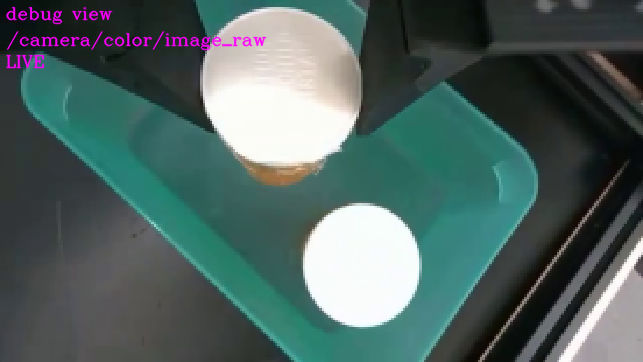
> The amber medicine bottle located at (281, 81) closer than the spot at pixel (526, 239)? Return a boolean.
True
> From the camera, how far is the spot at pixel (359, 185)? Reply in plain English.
Looks like 19.6 centimetres.
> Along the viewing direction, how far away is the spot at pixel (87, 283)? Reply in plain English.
Approximately 16.7 centimetres.
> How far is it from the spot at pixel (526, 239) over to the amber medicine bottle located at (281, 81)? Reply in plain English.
Close to 19.7 centimetres.
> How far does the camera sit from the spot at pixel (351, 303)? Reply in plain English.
Looks like 11.8 centimetres.
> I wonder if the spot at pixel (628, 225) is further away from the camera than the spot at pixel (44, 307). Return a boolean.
True
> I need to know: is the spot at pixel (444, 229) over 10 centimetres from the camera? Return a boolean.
True
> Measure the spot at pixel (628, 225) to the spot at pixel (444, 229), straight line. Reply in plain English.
It comes to 12.0 centimetres.
